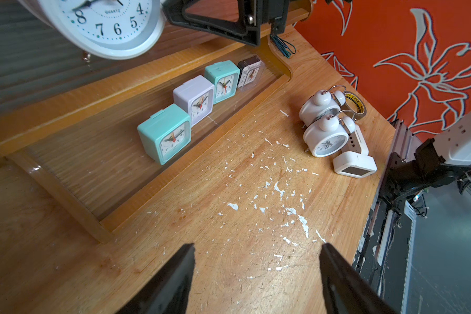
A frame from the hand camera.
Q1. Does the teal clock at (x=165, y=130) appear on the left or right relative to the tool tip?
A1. left

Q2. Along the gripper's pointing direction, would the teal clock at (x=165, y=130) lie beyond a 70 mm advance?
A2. yes

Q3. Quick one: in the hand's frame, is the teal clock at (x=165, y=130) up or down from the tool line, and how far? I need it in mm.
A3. up: 9 mm

